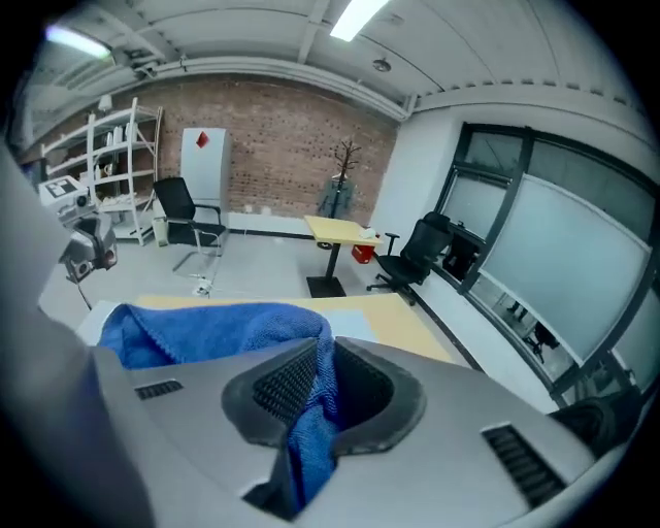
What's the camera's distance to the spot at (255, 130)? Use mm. 1793 mm
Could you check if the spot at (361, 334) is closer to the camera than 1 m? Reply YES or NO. YES
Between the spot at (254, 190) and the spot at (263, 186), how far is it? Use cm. 16.9 cm
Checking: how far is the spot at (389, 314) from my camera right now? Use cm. 56.4 cm
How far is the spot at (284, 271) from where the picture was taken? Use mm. 1955 mm
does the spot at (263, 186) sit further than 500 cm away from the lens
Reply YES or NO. NO
